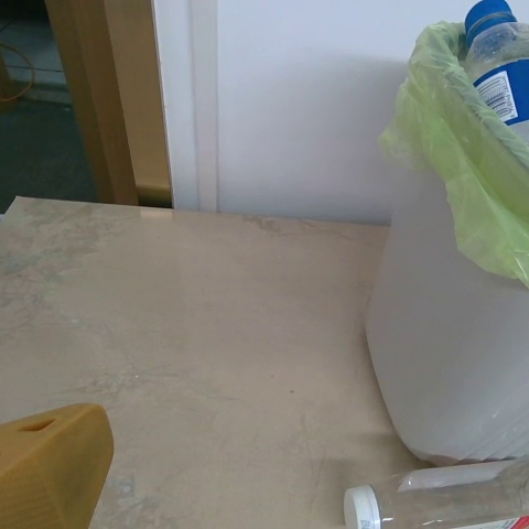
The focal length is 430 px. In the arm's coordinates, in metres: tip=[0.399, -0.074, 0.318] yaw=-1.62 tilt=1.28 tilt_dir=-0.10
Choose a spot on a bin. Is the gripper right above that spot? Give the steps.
Bin: at (487, 353)
Going straight down, the gripper lands: below the picture
Error right in the picture ≈ 0.118 m
Error up in the picture ≈ 0.103 m
Picture right, in the arm's axes = (cos(yaw), sin(yaw)) = (cos(-1.62), sin(-1.62)) = (-0.049, -0.999)
Picture up, in the arm's axes = (-sin(yaw), cos(yaw)) = (0.999, -0.049)
Move = error right × picture right + error up × picture up = 0.118 × (-0.049, -0.999) + 0.103 × (0.999, -0.049) = (0.097, -0.123) m
Target = tip + move = (0.399, -0.074) + (0.097, -0.123) = (0.496, -0.197) m
Distance to move = √(0.097² + (-0.123)²) = 0.157 m
Lined up (within 0.02 m)? 0.157 ≥ 0.02, so no
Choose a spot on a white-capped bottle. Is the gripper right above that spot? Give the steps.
White-capped bottle: at (443, 505)
Going straight down, the gripper lands: below the picture
Error right in the picture ≈ 0.135 m
Error up in the picture ≈ 0.063 m
Picture right, in the arm's axes = (cos(yaw), sin(yaw)) = (cos(-1.62), sin(-1.62)) = (-0.049, -0.999)
Picture up, in the arm's axes = (-sin(yaw), cos(yaw)) = (0.999, -0.049)
Move = error right × picture right + error up × picture up = 0.135 × (-0.049, -0.999) + 0.063 × (0.999, -0.049) = (0.056, -0.138) m
Target = tip + move = (0.399, -0.074) + (0.056, -0.138) = (0.455, -0.212) m
Distance to move = √(0.056² + (-0.138)²) = 0.149 m
Lined up (within 0.02 m)? 0.149 ≥ 0.02, so no
